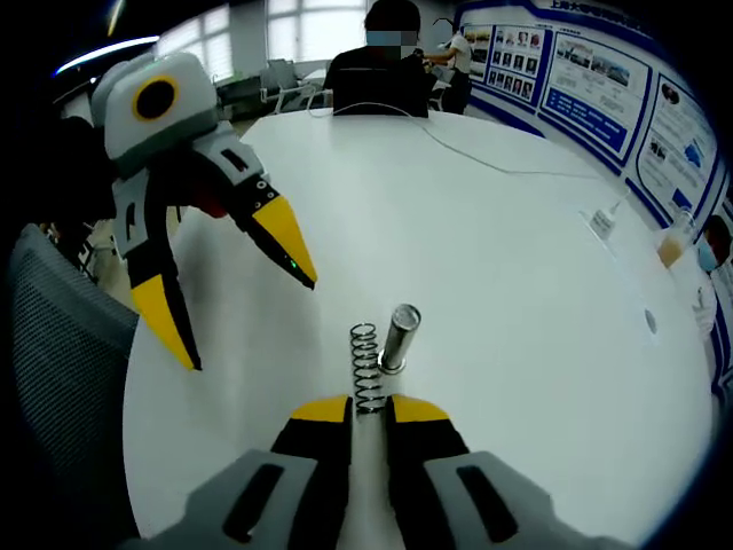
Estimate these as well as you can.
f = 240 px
Q1. Would the point at (527, 322) be farther from the viewpoint than the point at (520, 397)? Answer yes or no.
A1. Yes

Q2. Verify: the point at (383, 156) has smaller depth from the camera than the point at (490, 275). Answer yes or no.
A2. No

Q3. Which is closest to the camera between the point at (466, 179) and the point at (519, 345)?
A3. The point at (519, 345)

Q4. Estimate the camera's range to the point at (317, 201).
A4. 23.4 centimeters

Q5. Give me the direct distance from the point at (490, 275) to the point at (317, 201).
A5. 18.0 centimeters

Q6. distance from the point at (383, 156) to the point at (520, 397)?
A6. 32.3 centimeters

